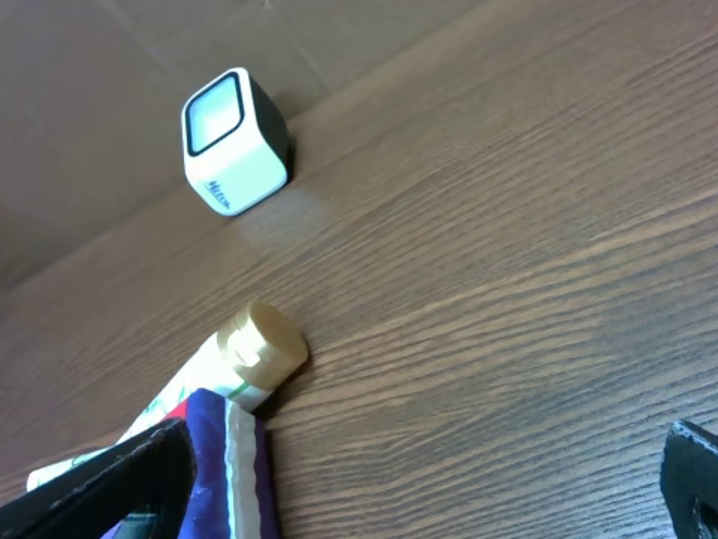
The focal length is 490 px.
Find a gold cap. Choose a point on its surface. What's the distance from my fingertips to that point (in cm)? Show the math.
Where the fingertips would meet: pixel (424, 445), depth ≈ 9.5 cm
Gold cap: pixel (261, 343), depth ≈ 26.6 cm
Forward = object depth - fingertip depth = 26.6 - 9.5 = 17.1 cm
Right of the fingertips ≈ -9.0 cm
Down from the fingertips ≈ 0.7 cm
Total distance = sqrt(forward^2 + right^2 + down^2) = sqrt(17.1^2 + (-9.0)^2 + 0.7^2) = 19.3 cm
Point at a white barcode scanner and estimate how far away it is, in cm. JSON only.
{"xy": [235, 125], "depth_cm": 45.8}
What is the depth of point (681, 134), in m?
0.257
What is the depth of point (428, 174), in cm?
35.8
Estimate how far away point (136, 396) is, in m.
0.375
